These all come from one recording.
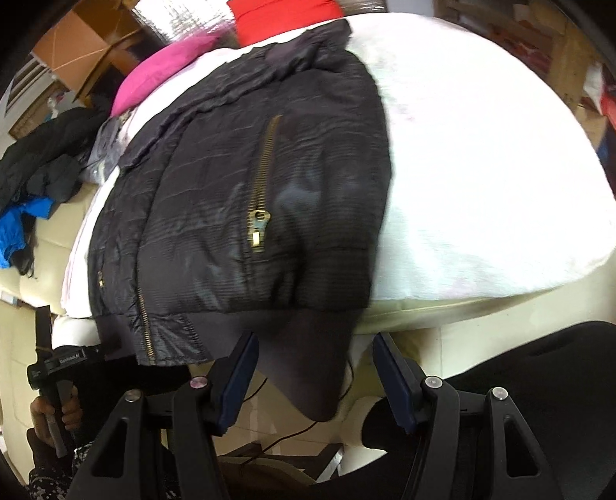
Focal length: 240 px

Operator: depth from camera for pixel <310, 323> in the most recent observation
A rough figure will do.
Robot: 15 cm
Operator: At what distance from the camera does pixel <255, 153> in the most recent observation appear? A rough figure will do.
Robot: 19 cm
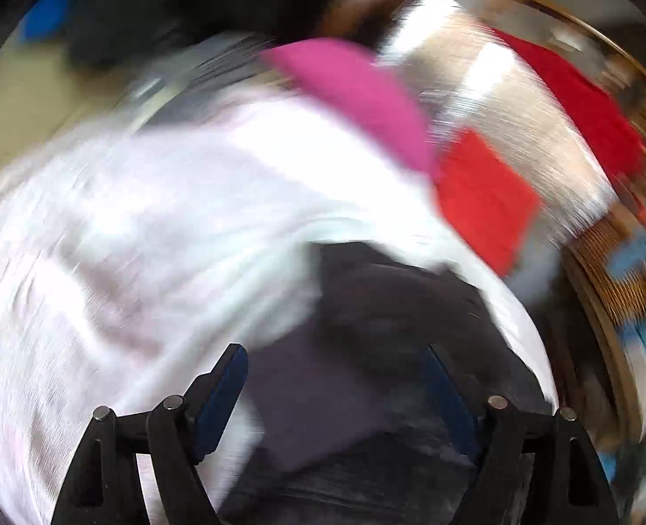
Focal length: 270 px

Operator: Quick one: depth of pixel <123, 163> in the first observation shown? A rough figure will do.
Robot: 37 cm
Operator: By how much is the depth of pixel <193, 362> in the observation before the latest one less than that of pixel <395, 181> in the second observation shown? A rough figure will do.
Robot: 26 cm
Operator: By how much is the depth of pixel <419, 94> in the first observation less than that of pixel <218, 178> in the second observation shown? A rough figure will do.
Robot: 13 cm
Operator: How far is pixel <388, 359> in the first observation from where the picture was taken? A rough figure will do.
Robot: 9 cm
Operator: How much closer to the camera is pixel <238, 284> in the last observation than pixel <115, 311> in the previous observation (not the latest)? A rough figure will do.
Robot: 3 cm
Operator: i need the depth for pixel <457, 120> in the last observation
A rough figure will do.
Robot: 73 cm
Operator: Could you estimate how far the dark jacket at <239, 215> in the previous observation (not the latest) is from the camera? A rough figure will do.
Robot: 18 cm
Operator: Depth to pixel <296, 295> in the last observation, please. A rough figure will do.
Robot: 24 cm
